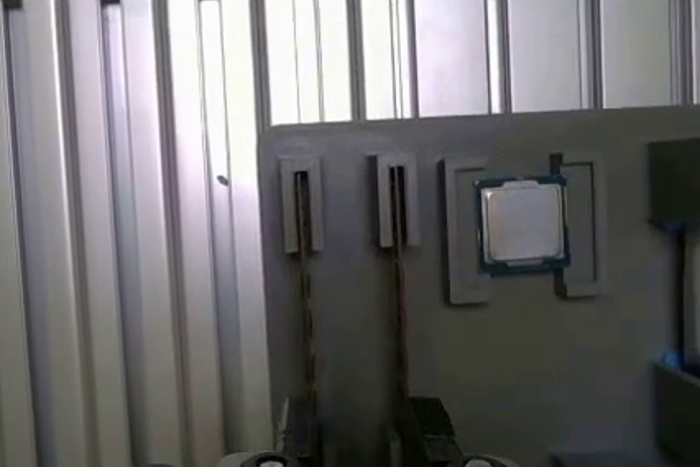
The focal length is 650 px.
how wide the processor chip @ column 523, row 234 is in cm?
3.4 cm
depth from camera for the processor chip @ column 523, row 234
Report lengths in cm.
25.6 cm
